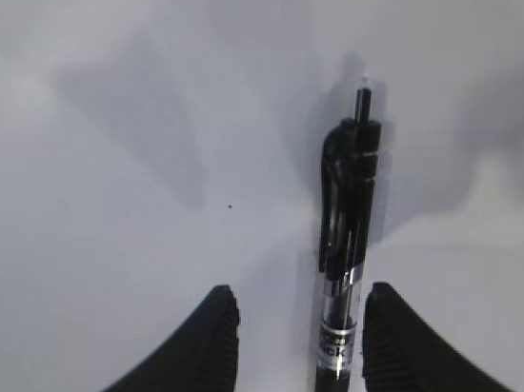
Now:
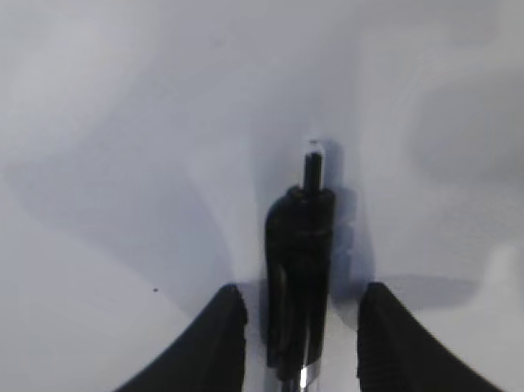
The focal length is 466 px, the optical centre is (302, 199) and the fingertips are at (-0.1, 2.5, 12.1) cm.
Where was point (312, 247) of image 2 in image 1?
[361, 167]
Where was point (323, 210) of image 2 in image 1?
[371, 137]
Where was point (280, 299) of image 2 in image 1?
[332, 212]
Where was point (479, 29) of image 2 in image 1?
out of view
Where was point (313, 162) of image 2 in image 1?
[364, 96]
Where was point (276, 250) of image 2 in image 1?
[330, 170]
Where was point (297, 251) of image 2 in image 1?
[348, 170]
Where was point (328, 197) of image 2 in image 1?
[375, 126]
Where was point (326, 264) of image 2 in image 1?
[371, 184]
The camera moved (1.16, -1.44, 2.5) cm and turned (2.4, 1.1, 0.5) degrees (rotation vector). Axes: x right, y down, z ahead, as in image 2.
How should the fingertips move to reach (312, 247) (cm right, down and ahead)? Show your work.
Match in image 1: (361, 167)
Lens distortion: small
With the camera's turn undone = (361, 167) rotated by (-2.4, -1.1, -0.5) degrees = (352, 186)
Shift in y = 186 - 247 = -61 px
Pixels from centre = 186 - 199 = -13 px
Depth = (focal length × move down - pixels from centre × move ahead) / shift = (466 × (-1.44) - (-13) × 2.5) / (-61) = (-671.04 - (-32.5)) / (-61) = -638.54 / (-61) = 10.5 cm
Right of the camera = (x - centre x) × depth / focal length = (312 - 302) × 10.5 / 466 = 0.2 cm
Down from the camera = (y - centre y) × depth / focal length = (247 - 199) × 10.5 / 466 = 1.1 cm
Offset = (right, down, depth) - fingertips = (0.2, 1.1, 10.5) - (-0.1, 2.5, 12.1) = (0.3, -1.4, -1.6) cm
Would closing now pinch that exact spot? no
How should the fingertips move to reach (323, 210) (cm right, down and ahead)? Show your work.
Match in image 1: (371, 137)
Lens distortion: small
With the camera's turn undone = (371, 137) rotated by (-2.4, -1.1, -0.5) degrees = (361, 156)
Shift in y = 156 - 210 = -54 px
Pixels from centre = 156 - 199 = -43 px
Depth = (focal length × move down - pixels from centre × move ahead) / shift = (466 × (-1.44) - (-43) × 2.5) / (-54) = (-671.04 - (-107.5)) / (-54) = -563.54 / (-54) = 10.4 cm
Right of the camera = (x - centre x) × depth / focal length = (323 - 302) × 10.4 / 466 = 0.5 cm
Down from the camera = (y - centre y) × depth / focal length = (210 - 199) × 10.4 / 466 = 0.2 cm
Offset = (right, down, depth) - fingertips = (0.5, 0.2, 10.4) - (-0.1, 2.5, 12.1) = (0.6, -2.3, -1.7) cm
Would closing now pinch that exact spot? no
